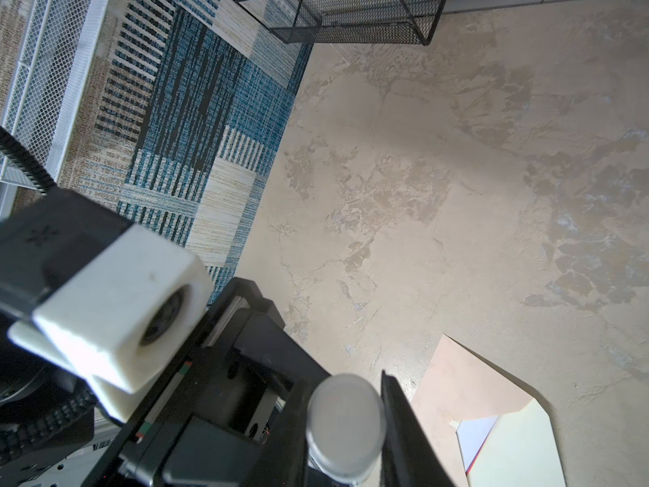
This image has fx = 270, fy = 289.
shallower of point (606, 392) and point (439, 270) = point (606, 392)
estimated 3D distance, point (639, 40) to point (321, 414) (cm) = 45.5
camera range to point (124, 62) (cm) = 49.4
